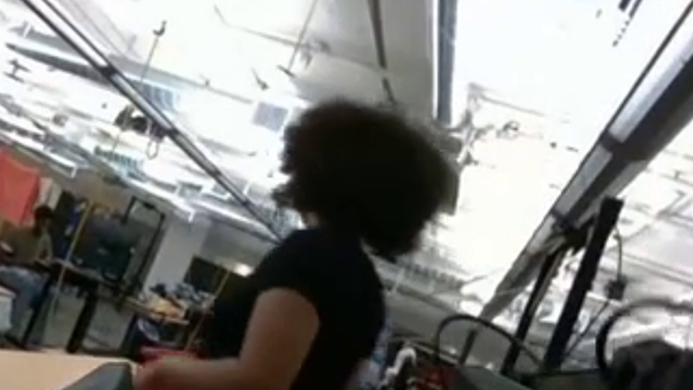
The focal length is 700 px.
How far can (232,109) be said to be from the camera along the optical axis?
583.1 cm

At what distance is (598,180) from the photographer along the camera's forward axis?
10.743ft

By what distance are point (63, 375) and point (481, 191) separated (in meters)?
3.71

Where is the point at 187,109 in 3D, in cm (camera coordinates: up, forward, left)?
(70.6, 579.4, 132.8)

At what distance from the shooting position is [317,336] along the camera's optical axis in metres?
1.28

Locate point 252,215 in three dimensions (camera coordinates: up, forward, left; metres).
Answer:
(-0.175, 5.875, 0.804)

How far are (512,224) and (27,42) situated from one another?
4048mm

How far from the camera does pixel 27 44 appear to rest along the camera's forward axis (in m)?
5.51

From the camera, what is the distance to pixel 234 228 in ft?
19.01

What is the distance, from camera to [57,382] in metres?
2.06

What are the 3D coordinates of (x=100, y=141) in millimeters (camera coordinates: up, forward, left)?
(446, 5648, 2033)

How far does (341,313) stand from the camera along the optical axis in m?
1.29

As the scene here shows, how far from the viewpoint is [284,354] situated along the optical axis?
124.7 cm

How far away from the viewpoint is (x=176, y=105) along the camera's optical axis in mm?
5787

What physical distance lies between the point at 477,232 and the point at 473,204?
208mm
